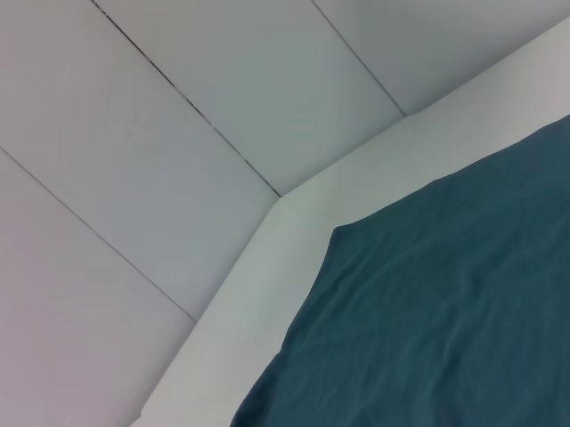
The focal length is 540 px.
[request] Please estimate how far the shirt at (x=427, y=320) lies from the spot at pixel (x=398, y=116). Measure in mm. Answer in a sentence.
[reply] I'd say 621 mm.
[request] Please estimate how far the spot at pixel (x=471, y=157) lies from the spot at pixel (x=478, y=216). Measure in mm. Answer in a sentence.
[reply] I'd say 149 mm.
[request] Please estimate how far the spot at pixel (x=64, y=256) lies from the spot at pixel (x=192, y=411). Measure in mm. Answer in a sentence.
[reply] I'd say 365 mm.
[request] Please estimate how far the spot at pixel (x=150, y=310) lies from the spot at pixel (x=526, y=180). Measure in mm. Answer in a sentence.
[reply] I'd say 708 mm.
